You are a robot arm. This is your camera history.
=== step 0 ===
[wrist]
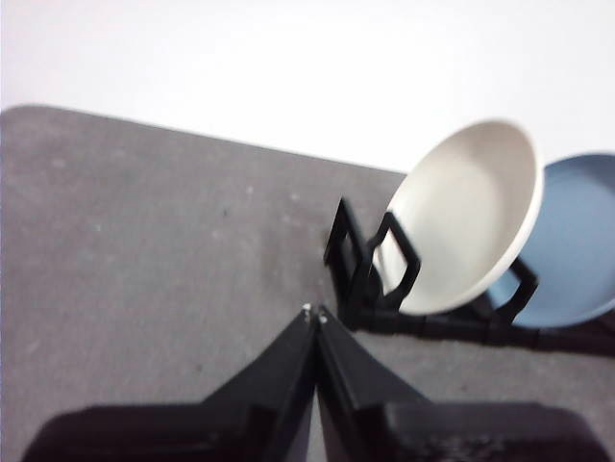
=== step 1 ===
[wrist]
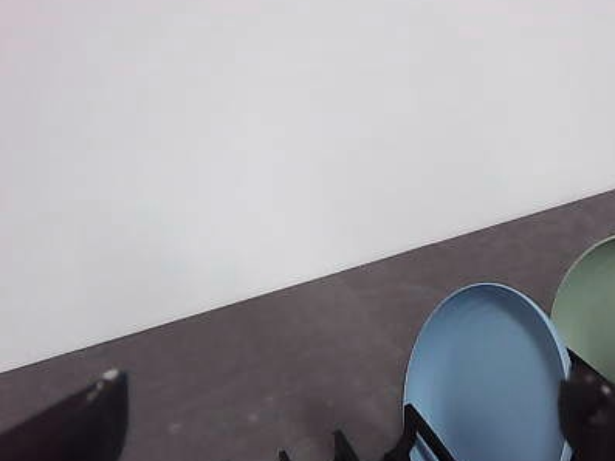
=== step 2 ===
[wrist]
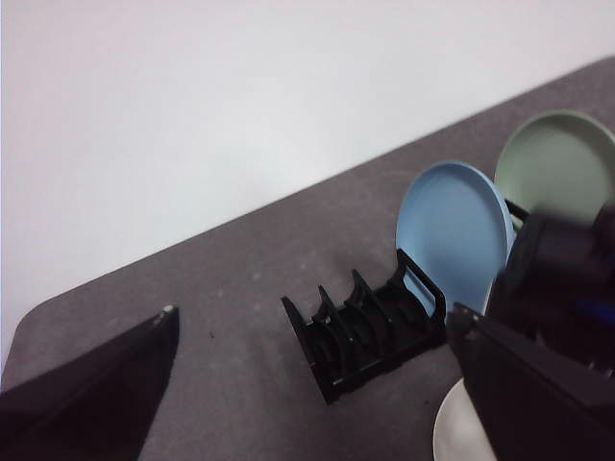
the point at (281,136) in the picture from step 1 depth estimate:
34 inches
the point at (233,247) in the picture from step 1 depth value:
36 inches
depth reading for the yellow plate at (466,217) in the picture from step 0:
17 inches
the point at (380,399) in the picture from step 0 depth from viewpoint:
3 inches
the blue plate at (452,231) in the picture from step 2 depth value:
22 inches
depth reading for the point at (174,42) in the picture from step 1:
31 inches
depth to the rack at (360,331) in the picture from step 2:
22 inches
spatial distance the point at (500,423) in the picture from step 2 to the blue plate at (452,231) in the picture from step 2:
18 inches
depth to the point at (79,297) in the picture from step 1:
34 inches
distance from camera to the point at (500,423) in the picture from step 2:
4 inches
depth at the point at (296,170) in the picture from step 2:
35 inches
